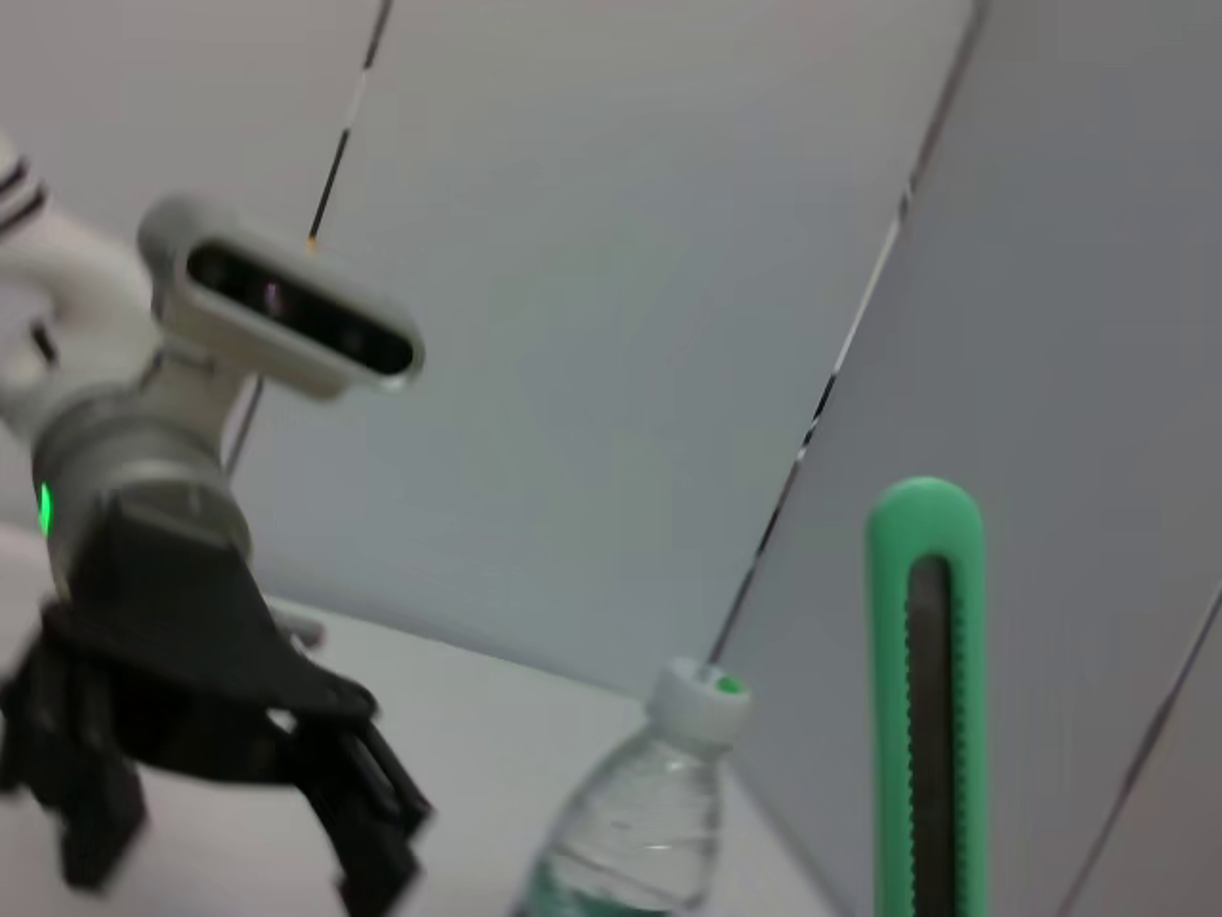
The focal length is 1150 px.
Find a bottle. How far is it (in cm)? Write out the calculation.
Pixel: (631, 851)
Opposite edges: (586, 781), (720, 826)
Size in the image = sqrt((720 - 586)^2 + (826 - 781)^2) = 141 px
True size: about 4.8 cm
Distance from the camera = focal length * true size / size in the image = 1150 * 4.8 / 141 = 39.1 cm
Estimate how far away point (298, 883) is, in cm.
50.4
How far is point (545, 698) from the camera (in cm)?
84.6
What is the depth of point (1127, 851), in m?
0.54
